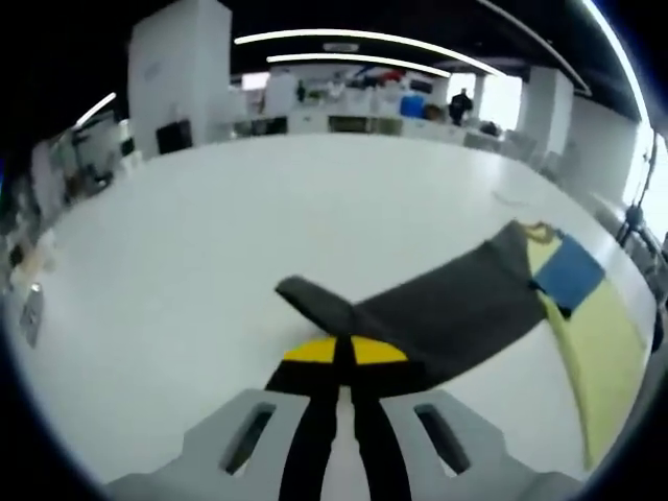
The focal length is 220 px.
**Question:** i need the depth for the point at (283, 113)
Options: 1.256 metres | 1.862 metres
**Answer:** 1.862 metres

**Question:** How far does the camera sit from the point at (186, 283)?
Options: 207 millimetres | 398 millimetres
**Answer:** 207 millimetres

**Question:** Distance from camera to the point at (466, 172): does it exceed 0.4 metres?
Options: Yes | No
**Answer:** Yes

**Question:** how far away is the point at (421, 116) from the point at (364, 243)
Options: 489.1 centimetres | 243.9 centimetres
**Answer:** 243.9 centimetres

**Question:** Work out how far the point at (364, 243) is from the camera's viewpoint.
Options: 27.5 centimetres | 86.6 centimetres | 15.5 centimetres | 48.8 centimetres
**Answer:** 27.5 centimetres

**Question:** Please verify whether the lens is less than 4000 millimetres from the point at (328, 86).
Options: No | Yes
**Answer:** No

